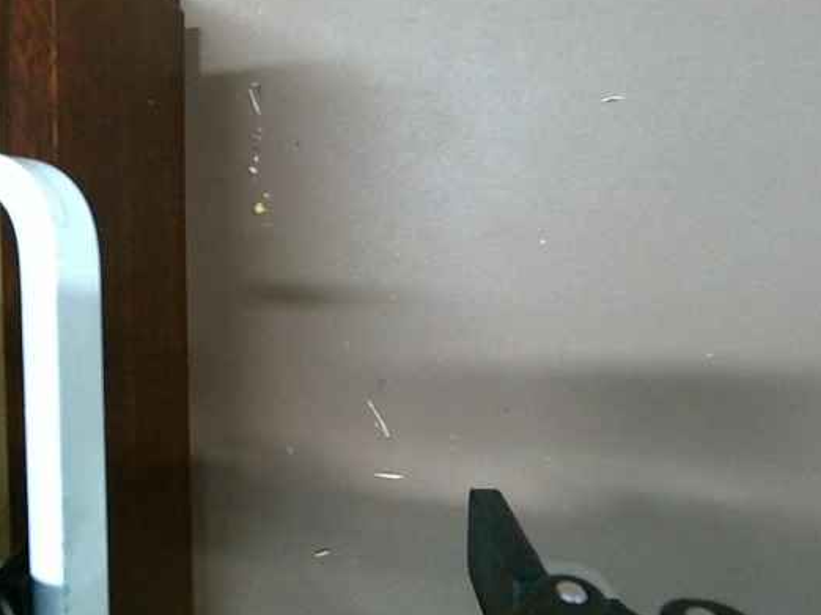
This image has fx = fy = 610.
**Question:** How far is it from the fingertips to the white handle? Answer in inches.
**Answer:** Measured from the fingertips, the white handle is 4.0 inches away.

